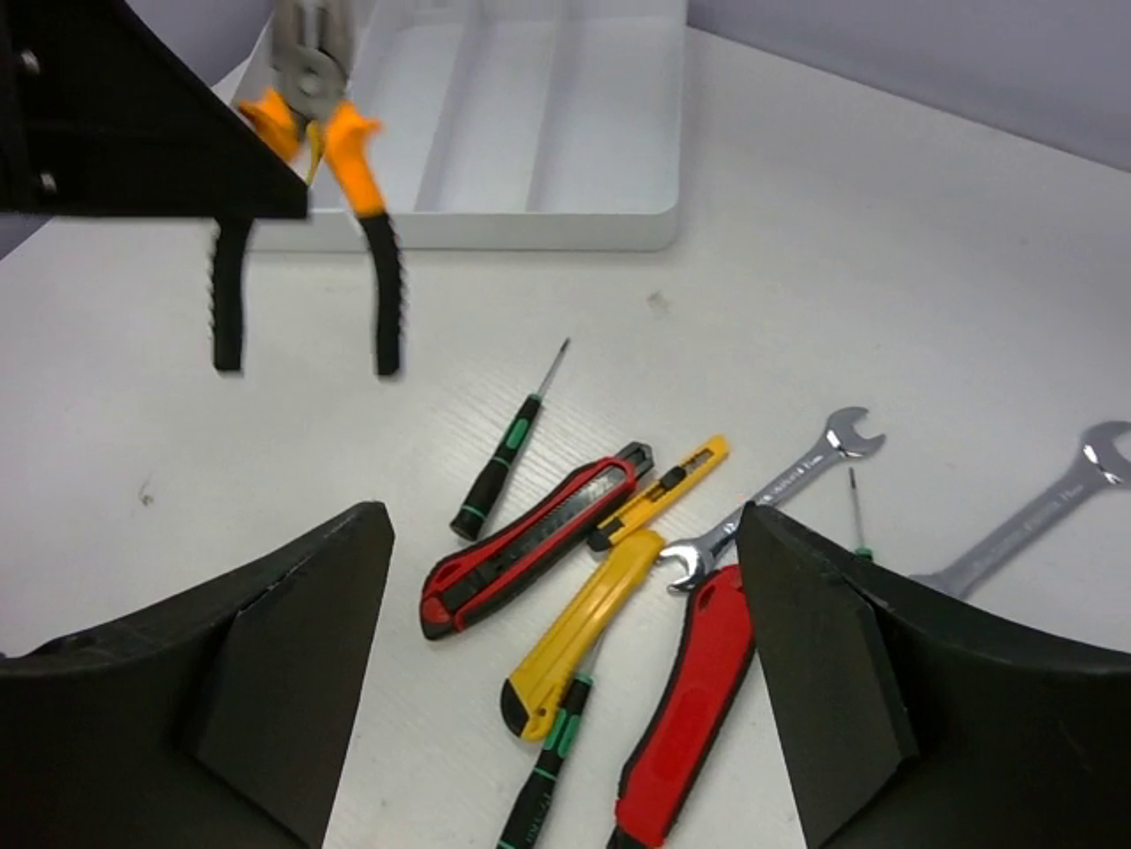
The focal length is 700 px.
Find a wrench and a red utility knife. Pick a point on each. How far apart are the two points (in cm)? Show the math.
Wrench: at (1034, 510), depth ≈ 36.8 cm
Red utility knife: at (693, 699), depth ≈ 33.1 cm
Difference in the image plane ≈ 20.8 cm
Depth difference = 36.8 - 33.1 = 3.7 cm
Total distance = √(difference in the image plane² + depth difference²) = √(20.8² + 3.7²) = 21.1 cm
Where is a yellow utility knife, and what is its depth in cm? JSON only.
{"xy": [584, 634], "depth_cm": 35.7}
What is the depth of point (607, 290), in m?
0.471
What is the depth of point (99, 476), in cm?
45.2
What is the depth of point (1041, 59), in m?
0.462
